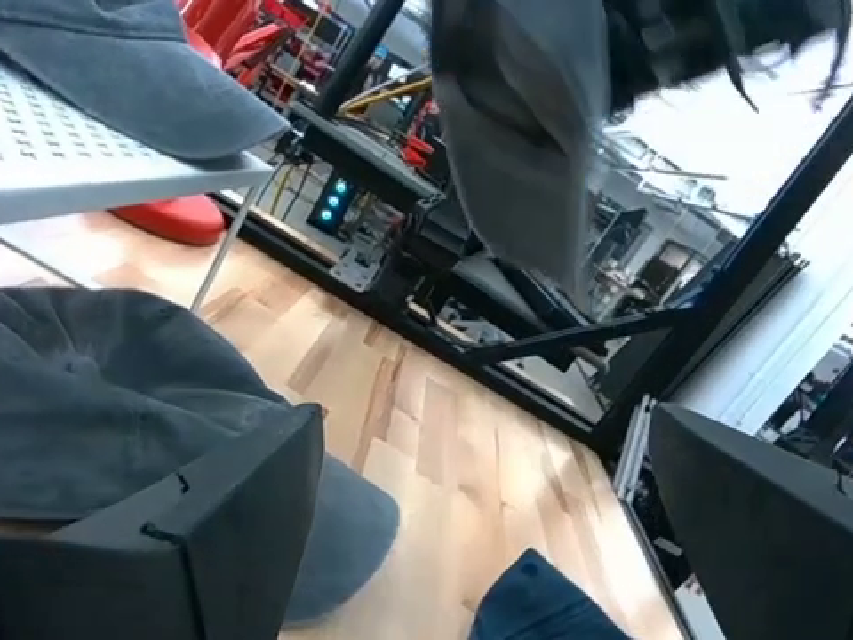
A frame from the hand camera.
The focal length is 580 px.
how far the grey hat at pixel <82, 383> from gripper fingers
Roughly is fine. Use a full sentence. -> From the end effector fingertips to the grey hat at pixel <82, 383> it is 26 cm.
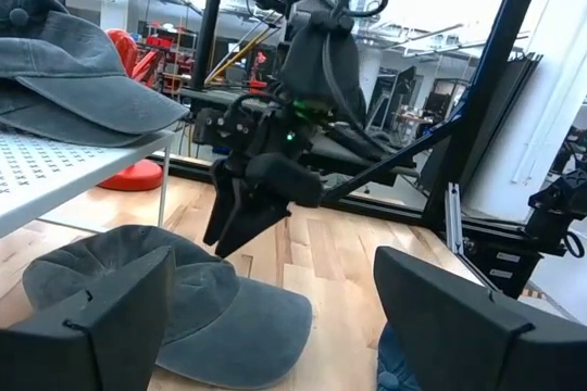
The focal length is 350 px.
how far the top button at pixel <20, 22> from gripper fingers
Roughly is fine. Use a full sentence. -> From the end effector fingertips to the top button at pixel <20, 22> it is 36 cm.
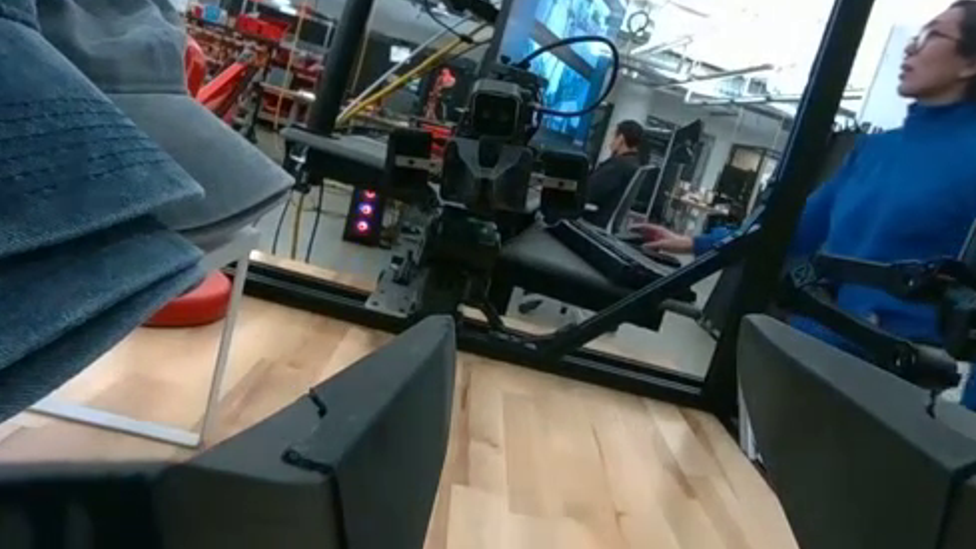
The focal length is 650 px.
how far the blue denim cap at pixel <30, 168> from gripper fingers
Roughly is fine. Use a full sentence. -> From the end effector fingertips to the blue denim cap at pixel <30, 168> it is 17 cm.
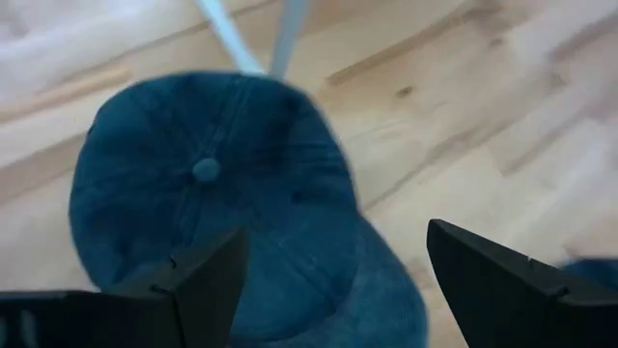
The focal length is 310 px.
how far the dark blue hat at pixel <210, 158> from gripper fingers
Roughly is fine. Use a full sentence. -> From the end effector fingertips to the dark blue hat it is 14 cm.
